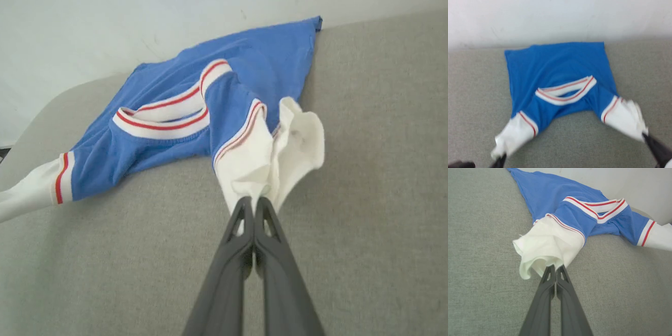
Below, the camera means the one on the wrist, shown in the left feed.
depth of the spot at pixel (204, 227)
0.235m

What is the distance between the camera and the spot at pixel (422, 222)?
0.160m

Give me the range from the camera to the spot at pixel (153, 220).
0.268m

